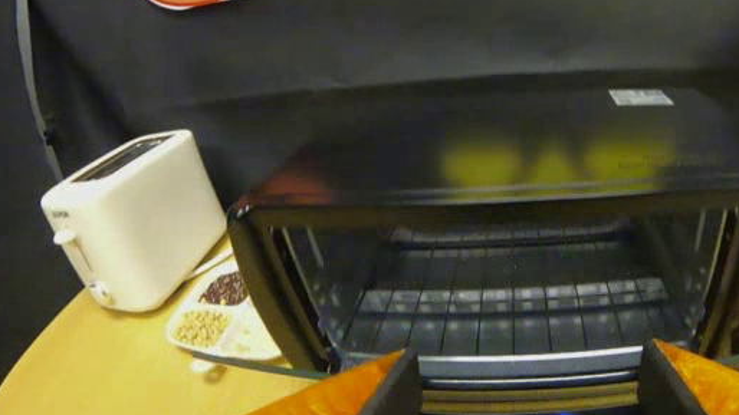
1. In this picture, how far from the camera is the point at (258, 13)?
1) 0.526 meters
2) 0.301 meters
1
2. what is distance of the point at (189, 322) to the camera
1) 0.400 meters
2) 0.915 meters
3) 0.605 meters
1
3. Distance of the point at (209, 13) from the lens?
1) 0.534 meters
2) 0.329 meters
1
